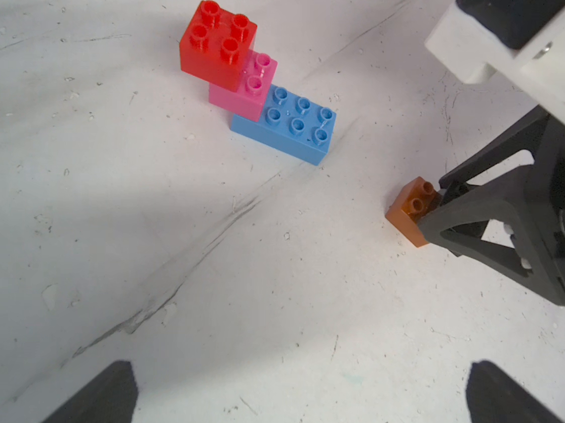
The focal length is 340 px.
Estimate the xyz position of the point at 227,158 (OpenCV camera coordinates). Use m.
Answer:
(-0.034, -0.032, 0.217)

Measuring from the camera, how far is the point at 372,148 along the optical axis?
9.77 inches

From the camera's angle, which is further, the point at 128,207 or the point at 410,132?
the point at 410,132

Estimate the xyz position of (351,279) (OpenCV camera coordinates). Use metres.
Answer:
(0.045, 0.040, 0.216)

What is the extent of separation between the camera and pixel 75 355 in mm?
172

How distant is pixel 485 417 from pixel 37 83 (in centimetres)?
25.3

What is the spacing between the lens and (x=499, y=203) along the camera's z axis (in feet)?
0.46

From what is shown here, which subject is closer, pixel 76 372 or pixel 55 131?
pixel 76 372

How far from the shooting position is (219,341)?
18.8 cm

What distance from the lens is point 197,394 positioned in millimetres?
179

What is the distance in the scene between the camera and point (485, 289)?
0.784 ft

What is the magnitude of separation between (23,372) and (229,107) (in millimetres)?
155

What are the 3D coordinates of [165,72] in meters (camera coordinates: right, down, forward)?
(-0.076, -0.086, 0.223)

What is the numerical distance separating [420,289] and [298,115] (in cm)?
13.6

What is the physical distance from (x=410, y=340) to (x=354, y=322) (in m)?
0.04

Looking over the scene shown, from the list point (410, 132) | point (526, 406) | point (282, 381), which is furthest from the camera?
point (410, 132)

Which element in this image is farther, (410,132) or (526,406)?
(410,132)

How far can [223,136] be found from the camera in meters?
0.22

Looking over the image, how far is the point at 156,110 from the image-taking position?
8.43 inches

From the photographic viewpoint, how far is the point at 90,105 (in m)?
0.20

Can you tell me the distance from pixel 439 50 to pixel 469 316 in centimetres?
17.4

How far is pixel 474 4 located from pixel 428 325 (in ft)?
0.58

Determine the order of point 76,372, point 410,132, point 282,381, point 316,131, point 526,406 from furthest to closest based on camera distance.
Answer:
point 410,132, point 316,131, point 282,381, point 76,372, point 526,406
